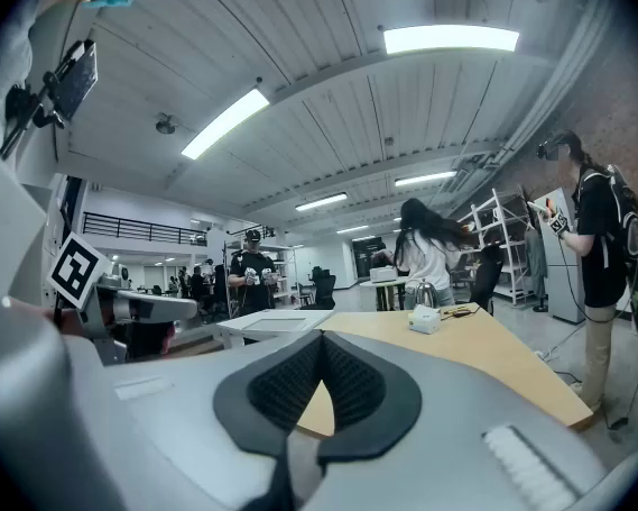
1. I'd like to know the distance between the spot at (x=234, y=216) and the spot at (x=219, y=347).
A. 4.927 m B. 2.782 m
B
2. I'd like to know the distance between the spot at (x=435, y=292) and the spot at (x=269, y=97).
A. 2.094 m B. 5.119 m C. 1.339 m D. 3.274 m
A
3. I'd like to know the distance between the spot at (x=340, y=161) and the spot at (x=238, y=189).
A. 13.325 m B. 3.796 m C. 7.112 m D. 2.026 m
D
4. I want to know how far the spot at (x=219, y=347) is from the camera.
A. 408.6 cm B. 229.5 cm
B
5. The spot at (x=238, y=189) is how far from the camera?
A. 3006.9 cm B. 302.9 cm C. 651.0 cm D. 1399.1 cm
B
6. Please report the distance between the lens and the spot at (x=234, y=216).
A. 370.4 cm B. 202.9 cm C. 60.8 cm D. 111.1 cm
A
